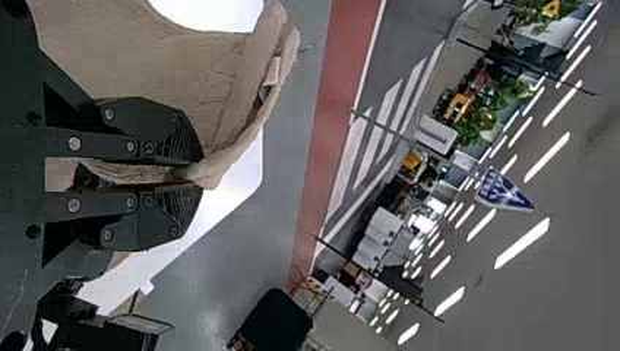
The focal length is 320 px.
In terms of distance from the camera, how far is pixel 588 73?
670.7cm

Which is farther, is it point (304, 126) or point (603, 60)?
point (603, 60)

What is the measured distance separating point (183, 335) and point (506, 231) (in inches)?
205.99

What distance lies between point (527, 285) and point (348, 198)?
3.146 m

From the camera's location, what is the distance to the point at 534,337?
2982mm

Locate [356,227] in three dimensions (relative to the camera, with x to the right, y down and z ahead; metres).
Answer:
(1.299, 1.511, 8.993)

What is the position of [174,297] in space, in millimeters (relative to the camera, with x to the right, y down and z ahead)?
(-1074, 979, 2494)

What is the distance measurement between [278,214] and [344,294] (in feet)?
14.866

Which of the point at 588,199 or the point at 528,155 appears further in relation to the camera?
the point at 528,155

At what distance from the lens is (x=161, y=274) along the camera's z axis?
2161mm

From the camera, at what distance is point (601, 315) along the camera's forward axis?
7.802ft

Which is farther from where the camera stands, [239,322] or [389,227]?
[389,227]

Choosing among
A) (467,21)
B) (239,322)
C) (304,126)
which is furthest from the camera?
(467,21)

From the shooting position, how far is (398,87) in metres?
4.879

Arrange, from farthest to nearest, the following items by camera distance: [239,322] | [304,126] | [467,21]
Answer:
[467,21], [239,322], [304,126]

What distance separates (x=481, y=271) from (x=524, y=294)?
178.7 cm

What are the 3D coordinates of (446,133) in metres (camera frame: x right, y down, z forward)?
(3.145, -0.930, 7.275)

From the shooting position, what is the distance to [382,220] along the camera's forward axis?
849.1 centimetres

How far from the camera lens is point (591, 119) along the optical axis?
506.9 cm

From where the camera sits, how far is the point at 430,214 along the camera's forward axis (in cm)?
1047.1

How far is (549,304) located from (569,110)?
16.990 ft

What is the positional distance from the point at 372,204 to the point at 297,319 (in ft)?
17.116

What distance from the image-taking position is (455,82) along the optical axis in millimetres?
9773
